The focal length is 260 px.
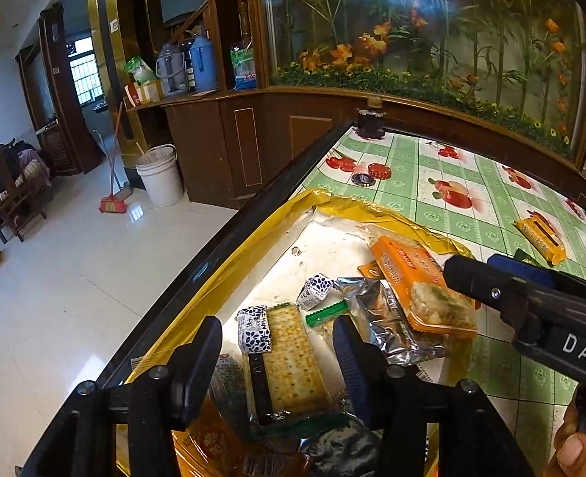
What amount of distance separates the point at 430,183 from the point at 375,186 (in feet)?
0.341

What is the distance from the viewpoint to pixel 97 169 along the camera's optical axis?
2549 mm

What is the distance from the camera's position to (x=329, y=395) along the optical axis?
0.433ft

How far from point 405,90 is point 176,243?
147.2cm

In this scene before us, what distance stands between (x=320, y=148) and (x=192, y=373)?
1.457 feet

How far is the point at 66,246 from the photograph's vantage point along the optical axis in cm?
145.6

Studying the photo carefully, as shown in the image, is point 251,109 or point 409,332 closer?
point 409,332

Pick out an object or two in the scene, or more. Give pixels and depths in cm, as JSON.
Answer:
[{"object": "yellow-rimmed tray", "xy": [247, 247], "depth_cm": 20.8}, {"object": "small blue-and-white candy", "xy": [254, 329], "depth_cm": 15.6}, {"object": "green-edged cracker pack", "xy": [292, 357], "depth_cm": 14.8}]

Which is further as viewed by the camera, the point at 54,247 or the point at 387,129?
the point at 54,247

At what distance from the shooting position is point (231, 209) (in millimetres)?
1635

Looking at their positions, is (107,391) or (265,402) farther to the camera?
(265,402)

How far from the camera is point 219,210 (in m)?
1.636

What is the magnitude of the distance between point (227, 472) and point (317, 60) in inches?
55.27

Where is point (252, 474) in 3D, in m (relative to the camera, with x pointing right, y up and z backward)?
(-0.018, -0.119, -0.091)

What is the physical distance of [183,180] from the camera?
5.402 ft

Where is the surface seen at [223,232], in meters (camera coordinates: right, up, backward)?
(-0.082, 0.008, -0.298)

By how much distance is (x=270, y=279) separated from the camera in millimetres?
238

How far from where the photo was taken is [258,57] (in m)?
1.097
